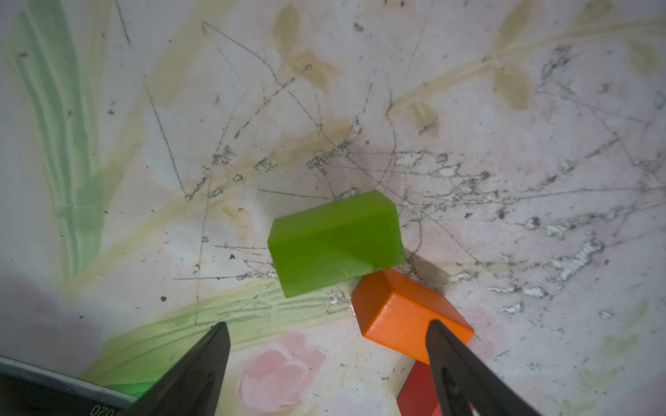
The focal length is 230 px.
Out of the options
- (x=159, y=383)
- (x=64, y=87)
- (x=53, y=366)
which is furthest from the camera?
(x=53, y=366)

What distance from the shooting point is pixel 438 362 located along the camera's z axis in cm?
8.7

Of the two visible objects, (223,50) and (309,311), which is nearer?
(223,50)

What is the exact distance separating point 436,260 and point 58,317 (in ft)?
0.730

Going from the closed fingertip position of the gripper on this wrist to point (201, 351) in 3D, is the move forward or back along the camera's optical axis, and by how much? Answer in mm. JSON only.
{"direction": "back", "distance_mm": 18}

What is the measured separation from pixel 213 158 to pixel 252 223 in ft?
0.122

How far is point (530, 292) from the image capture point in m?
0.165

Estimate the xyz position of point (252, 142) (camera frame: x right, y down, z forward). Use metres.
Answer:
(-0.039, -0.029, 0.119)

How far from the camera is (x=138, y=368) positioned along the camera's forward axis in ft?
0.476

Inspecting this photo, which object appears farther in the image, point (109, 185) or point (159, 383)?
point (109, 185)

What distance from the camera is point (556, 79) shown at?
12.7 centimetres

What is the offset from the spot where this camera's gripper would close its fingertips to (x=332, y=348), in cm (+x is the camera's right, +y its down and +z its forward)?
(0.2, 4.2, 6.3)

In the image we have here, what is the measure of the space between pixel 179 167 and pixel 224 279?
0.206 feet

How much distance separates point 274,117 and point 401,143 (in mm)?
68

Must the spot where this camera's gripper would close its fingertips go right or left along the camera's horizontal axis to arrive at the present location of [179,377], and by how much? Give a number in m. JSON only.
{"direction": "left", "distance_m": 0.043}

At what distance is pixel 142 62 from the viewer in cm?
10.4

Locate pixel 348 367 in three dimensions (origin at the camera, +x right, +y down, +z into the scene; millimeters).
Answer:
(14, 108, 164)

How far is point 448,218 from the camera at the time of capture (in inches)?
5.61

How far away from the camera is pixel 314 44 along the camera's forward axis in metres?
0.110

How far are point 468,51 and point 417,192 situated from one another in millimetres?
71

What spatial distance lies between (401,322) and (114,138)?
166 mm

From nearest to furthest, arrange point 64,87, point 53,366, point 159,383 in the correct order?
point 159,383, point 64,87, point 53,366

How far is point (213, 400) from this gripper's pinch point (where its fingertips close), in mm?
46

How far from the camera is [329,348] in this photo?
0.158 m

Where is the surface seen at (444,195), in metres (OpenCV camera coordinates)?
(0.069, -0.004, 0.138)

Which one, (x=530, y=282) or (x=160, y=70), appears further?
(x=530, y=282)

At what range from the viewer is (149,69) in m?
0.105
